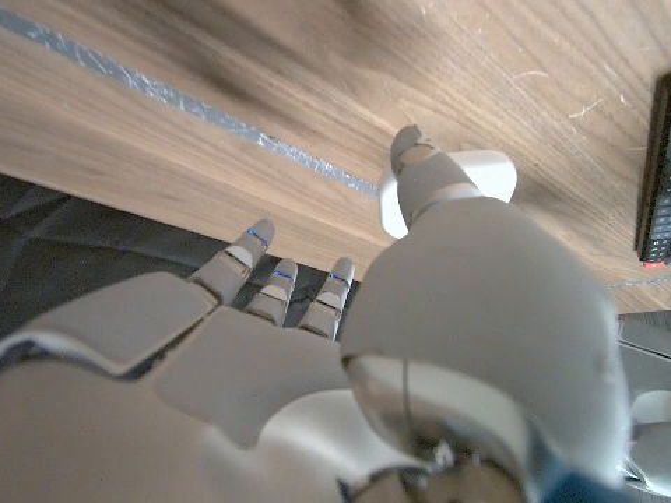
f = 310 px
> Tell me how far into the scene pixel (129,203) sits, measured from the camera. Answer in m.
Roughly 0.396 m.
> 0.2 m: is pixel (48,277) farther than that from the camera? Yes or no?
Yes.
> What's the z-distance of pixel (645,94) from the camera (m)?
Roughly 0.219 m.
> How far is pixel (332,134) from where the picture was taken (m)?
Roughly 0.272 m.
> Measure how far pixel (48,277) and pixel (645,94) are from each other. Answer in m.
Roughly 0.597 m.
